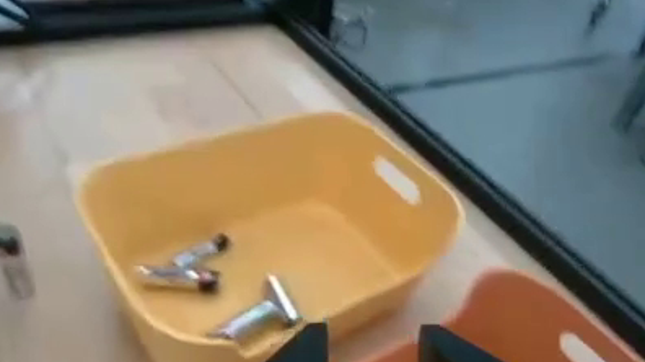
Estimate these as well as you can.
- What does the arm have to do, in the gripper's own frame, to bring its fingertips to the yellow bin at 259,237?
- left 5.9 cm, down 7.1 cm, forward 26.5 cm
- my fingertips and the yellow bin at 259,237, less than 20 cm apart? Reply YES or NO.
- NO
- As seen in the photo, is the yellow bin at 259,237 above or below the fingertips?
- above
